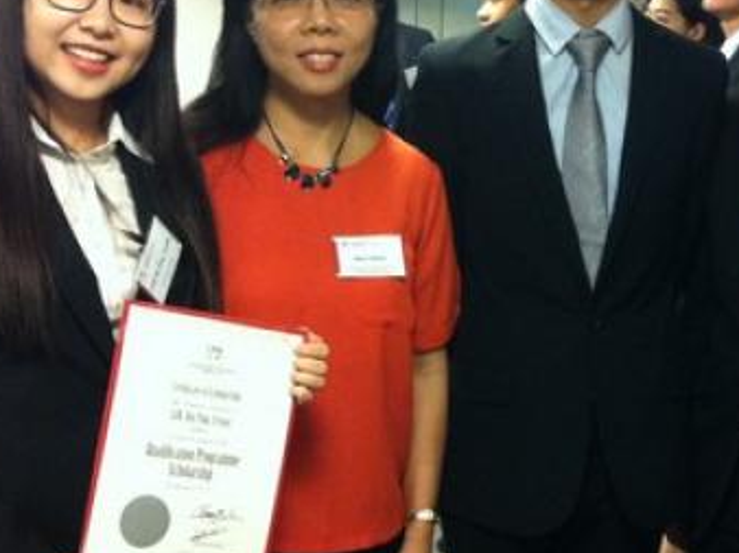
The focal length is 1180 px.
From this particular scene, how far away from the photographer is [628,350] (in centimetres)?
175

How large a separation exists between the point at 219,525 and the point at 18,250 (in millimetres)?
394

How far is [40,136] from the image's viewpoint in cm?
141

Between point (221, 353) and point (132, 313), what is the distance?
0.12m

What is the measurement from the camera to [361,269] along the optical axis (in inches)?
61.8

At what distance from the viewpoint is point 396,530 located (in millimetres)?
1680

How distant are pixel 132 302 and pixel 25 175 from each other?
0.60 feet

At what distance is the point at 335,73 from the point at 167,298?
0.37 meters

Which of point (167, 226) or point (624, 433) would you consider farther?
point (624, 433)

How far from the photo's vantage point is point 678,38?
1857 millimetres

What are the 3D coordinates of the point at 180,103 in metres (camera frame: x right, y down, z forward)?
(-0.24, -0.22, 1.53)

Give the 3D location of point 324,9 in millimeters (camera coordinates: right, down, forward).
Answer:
(-56, -344, 1545)

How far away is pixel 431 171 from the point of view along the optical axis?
1.70 m

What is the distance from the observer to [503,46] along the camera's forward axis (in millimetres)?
1794

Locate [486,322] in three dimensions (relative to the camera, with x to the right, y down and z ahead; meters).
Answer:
(0.18, 0.07, 1.77)

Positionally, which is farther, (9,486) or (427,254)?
(427,254)

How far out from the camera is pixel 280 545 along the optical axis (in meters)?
1.58

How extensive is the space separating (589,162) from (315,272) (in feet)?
1.56

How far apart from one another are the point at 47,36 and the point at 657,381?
99cm

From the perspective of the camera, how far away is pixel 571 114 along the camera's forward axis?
5.83 feet

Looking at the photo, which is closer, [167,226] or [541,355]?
[167,226]
